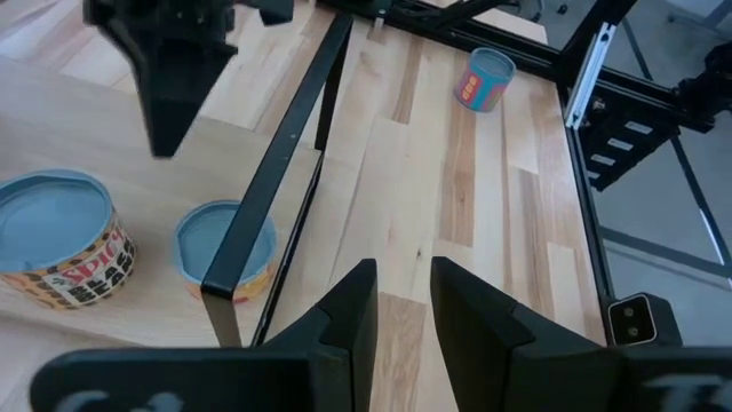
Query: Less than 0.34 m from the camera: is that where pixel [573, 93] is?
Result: No.
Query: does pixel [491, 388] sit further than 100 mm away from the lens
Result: No.
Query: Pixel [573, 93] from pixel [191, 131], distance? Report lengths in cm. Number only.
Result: 53.6
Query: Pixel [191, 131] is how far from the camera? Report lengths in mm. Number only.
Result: 325
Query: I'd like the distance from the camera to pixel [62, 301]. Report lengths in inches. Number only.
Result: 8.3
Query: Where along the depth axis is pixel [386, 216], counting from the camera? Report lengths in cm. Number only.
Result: 37.9
